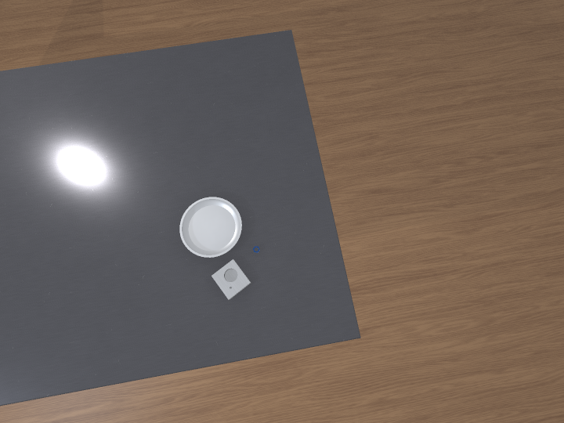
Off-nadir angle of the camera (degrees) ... 16
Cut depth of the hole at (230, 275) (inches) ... 0.4
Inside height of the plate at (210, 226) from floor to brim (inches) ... 0.5
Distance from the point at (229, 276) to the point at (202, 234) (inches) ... 4.2
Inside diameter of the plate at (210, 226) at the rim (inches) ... 4.8
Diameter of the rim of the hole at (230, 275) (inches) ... 1.1
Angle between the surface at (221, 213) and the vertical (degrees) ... 90
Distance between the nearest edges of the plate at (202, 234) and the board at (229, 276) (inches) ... 0.8
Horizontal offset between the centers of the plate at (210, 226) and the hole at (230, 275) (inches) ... 4.4
